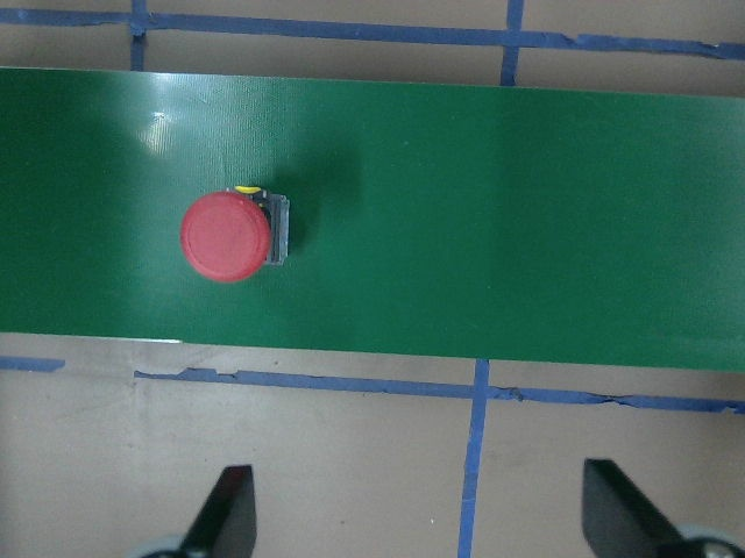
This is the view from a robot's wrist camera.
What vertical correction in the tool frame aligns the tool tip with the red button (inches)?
up 2.6
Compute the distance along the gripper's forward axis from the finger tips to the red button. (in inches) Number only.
3.3
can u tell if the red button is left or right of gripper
left
